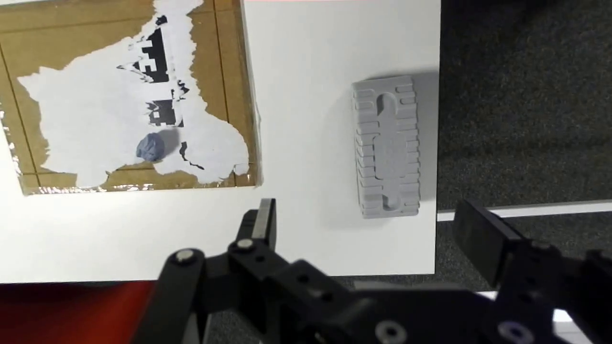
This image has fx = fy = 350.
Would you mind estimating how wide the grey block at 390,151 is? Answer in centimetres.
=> The true width of the grey block at 390,151 is 5.7 centimetres.
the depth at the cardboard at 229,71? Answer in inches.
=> The cardboard at 229,71 appears at a camera distance of 14.2 inches.
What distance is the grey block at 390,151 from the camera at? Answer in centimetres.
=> The distance from the camera to the grey block at 390,151 is 31.9 centimetres.
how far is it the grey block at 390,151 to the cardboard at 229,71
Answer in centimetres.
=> The distance of the grey block at 390,151 from the cardboard at 229,71 is about 18.3 centimetres.
